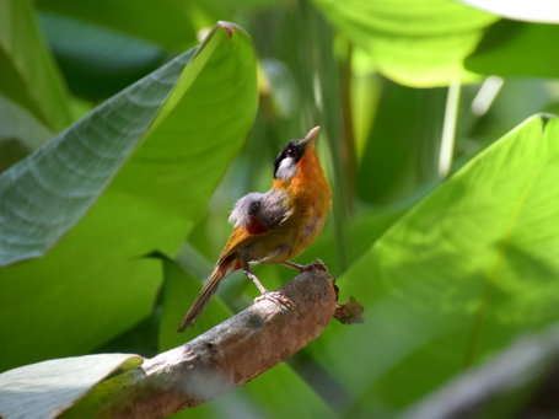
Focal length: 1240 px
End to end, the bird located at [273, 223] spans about 15.7 centimeters.
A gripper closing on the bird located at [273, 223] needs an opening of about 6.2 centimeters.
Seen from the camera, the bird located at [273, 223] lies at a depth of 79.2 centimeters.
